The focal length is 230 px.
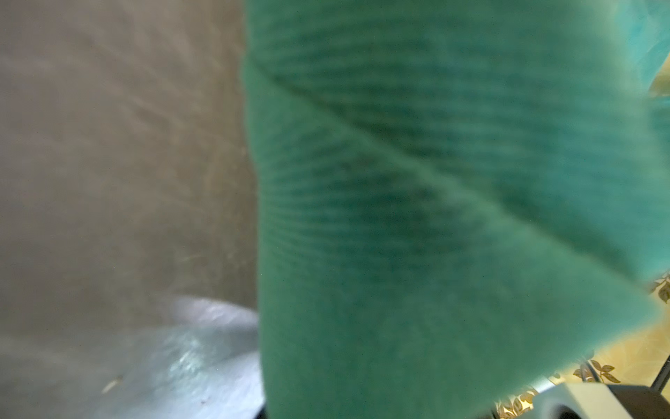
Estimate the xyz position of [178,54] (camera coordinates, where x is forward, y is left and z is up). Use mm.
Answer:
(39, 26, 24)

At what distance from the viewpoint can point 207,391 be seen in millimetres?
77

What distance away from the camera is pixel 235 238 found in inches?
2.40

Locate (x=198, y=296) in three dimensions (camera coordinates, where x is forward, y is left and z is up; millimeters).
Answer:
(60, 35, -22)

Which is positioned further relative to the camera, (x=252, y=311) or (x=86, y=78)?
(x=252, y=311)

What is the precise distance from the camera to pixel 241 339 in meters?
0.076

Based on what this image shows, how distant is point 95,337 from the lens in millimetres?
49

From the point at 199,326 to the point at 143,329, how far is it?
13 mm

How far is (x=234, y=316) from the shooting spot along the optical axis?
0.232 ft

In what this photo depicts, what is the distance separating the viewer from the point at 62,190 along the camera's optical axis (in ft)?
0.123

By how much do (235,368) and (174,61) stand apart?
0.281 feet

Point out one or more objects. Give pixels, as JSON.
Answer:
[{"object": "pants", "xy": [435, 217]}]

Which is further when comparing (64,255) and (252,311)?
(252,311)

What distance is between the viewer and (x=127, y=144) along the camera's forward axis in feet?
0.130

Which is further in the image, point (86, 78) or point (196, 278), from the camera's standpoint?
point (196, 278)

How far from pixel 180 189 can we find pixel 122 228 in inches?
0.46

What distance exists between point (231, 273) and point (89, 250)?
2.9cm

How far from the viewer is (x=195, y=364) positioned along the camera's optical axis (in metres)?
0.069
